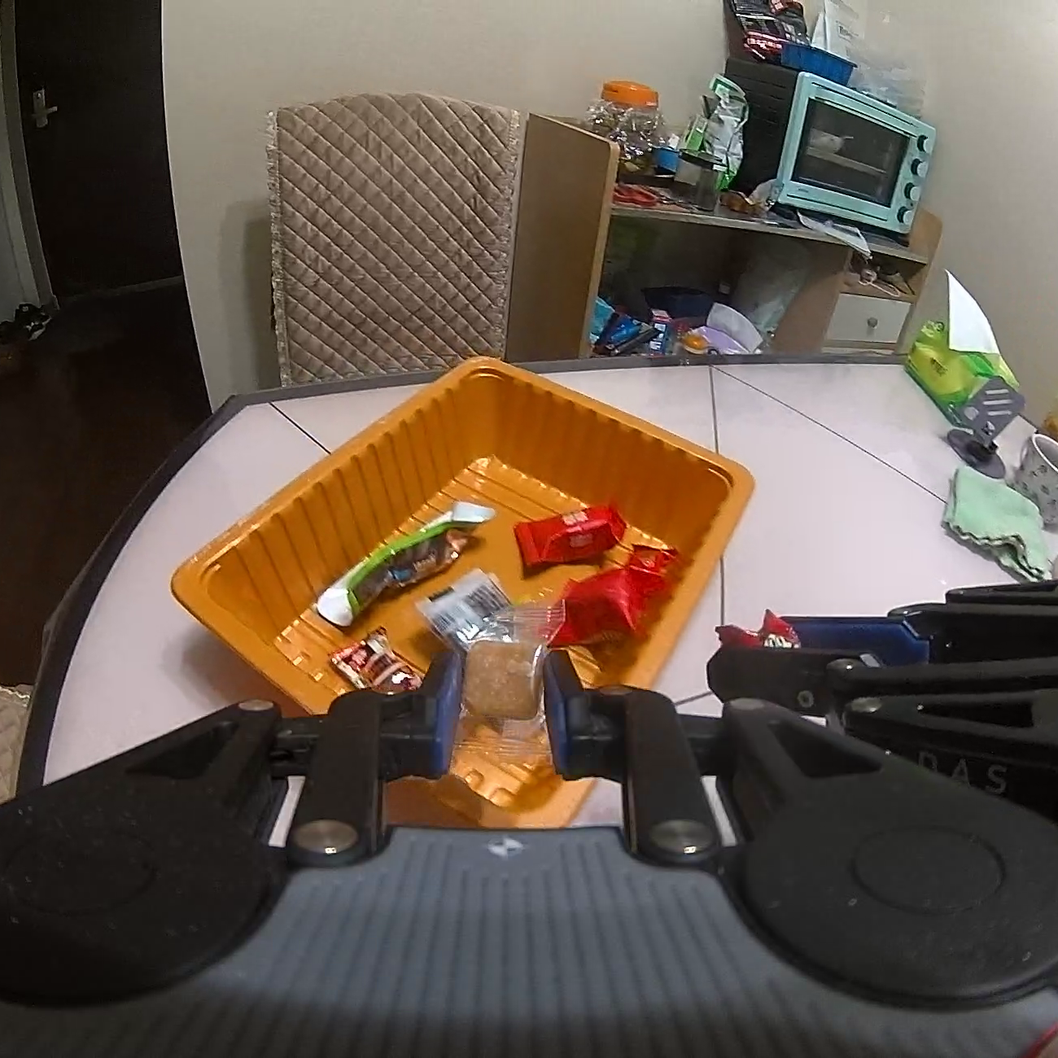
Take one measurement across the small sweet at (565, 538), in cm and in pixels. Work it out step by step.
Physical span: about 6.7 cm
Opposite edges: (519, 548), (626, 525)
Apparent span = sqrt((626 - 519)^2 + (548 - 525)^2) = 109 px
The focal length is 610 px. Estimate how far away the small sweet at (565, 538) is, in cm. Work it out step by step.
Distance from the camera = focal length * physical span / apparent span = 610 * 6.7 / 109 = 37.5 cm
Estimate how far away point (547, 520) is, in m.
0.39
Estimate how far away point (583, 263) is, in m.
0.98
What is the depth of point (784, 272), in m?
1.19
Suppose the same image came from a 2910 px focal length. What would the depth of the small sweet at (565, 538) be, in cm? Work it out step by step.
Distance from the camera = focal length * physical span / apparent span = 2910 * 6.7 / 109 = 178.9 cm
